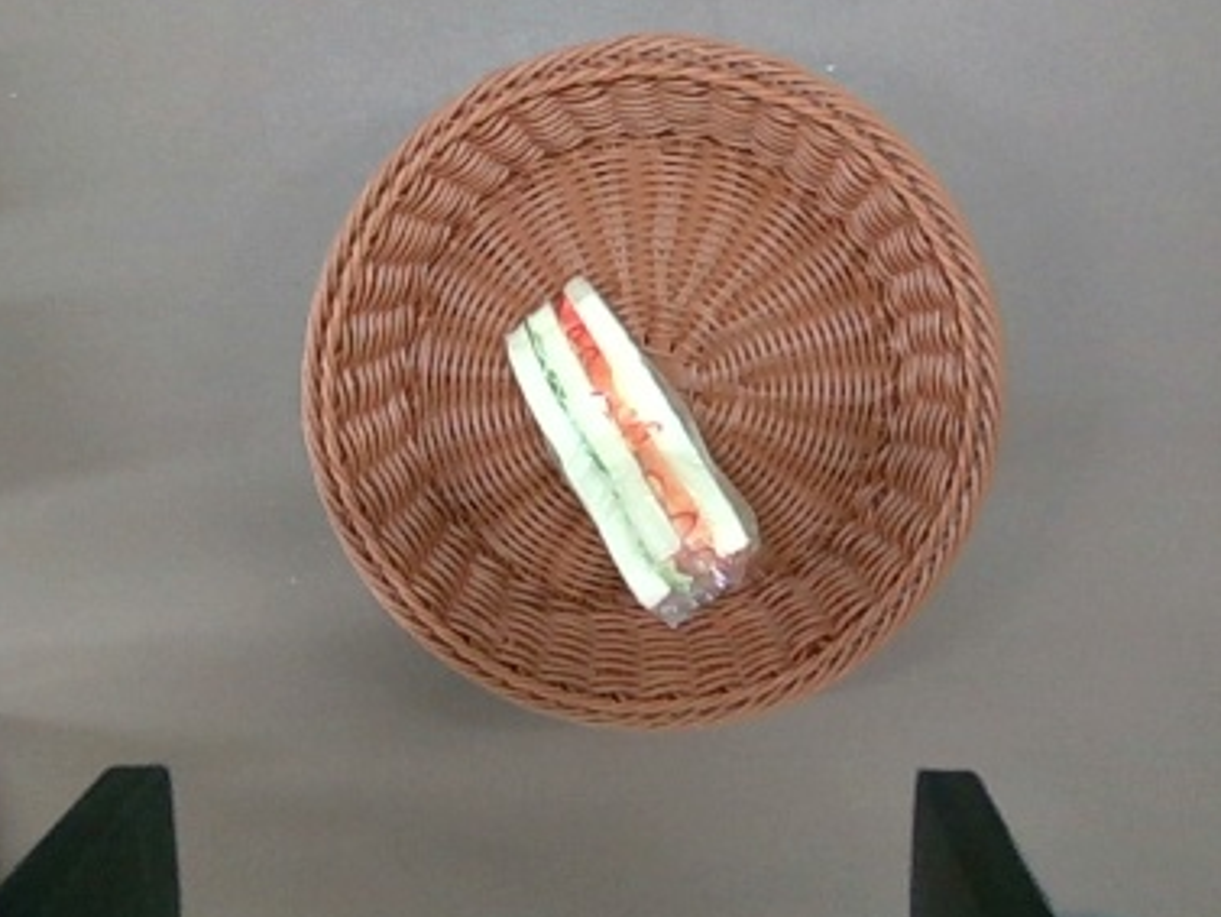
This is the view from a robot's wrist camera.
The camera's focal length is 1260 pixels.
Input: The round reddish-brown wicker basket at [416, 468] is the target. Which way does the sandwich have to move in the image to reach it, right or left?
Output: left
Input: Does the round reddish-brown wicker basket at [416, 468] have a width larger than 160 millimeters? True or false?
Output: true
